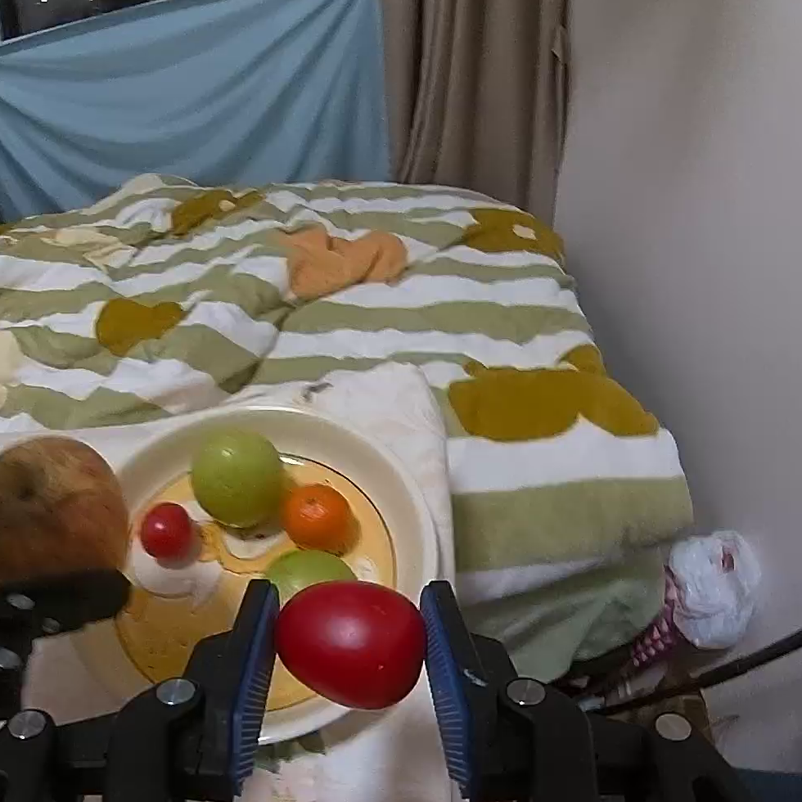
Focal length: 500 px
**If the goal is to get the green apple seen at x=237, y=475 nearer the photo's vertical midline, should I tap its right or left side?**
Left

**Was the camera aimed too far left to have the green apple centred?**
No

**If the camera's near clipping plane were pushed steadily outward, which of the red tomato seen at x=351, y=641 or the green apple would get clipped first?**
The red tomato

